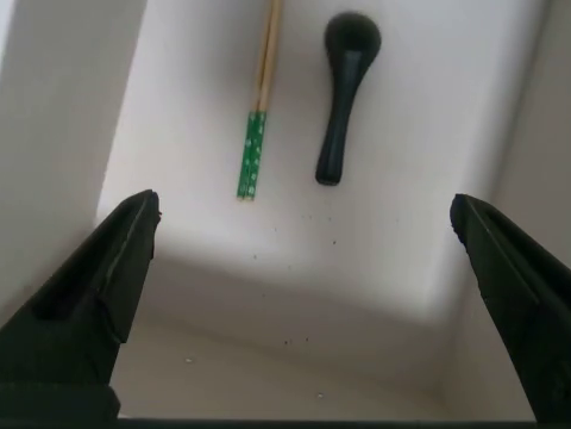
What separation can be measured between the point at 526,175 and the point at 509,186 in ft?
0.06

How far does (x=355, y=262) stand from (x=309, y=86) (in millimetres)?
159

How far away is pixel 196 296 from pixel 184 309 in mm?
16

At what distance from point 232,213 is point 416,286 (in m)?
0.18

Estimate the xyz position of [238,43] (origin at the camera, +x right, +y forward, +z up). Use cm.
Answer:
(-4.0, 33.0, 14.6)

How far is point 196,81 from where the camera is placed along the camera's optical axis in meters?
0.33

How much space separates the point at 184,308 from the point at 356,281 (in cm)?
15.5

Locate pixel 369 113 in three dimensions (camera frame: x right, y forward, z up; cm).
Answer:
(7.2, 33.8, 8.7)

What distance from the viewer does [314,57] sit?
13.15 inches

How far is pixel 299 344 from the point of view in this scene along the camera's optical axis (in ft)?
1.16

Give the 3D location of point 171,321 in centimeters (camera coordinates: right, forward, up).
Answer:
(-10.2, 34.5, -9.5)

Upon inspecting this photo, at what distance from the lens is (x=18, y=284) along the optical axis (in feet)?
0.86

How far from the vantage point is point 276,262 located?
34.7 cm

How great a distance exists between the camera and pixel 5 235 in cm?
23.4

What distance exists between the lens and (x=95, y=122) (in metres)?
0.30

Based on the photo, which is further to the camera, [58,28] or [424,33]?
[424,33]

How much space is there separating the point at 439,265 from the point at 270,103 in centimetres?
20.5

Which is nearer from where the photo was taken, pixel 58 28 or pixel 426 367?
pixel 58 28

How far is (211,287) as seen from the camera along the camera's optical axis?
346 mm

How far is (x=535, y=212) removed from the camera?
10.39 inches

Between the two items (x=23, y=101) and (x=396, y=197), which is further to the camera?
(x=396, y=197)
